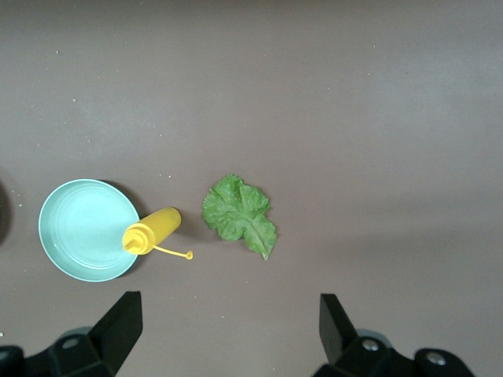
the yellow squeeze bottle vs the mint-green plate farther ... The mint-green plate
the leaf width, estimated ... 141 millimeters
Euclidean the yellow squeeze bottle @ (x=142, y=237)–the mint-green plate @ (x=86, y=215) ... 223 millimeters
